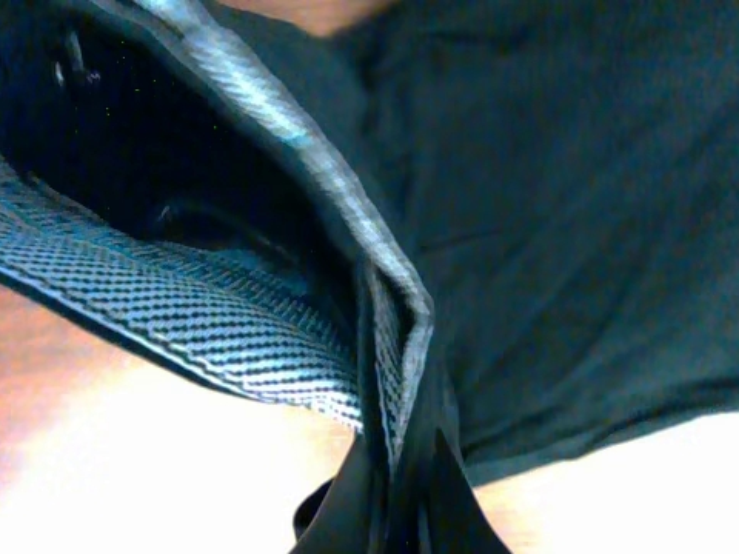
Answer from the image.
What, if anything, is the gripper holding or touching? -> The gripper's dark fingers are at a bunched fold of the fabric.
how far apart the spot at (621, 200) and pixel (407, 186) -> 132 mm
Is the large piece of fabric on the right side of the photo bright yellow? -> No, the fabric on the right side is a dark blue-green colour.
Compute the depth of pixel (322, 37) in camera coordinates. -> Estimated at 300 mm.
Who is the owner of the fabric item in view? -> The photo does not show who owns the fabric item.
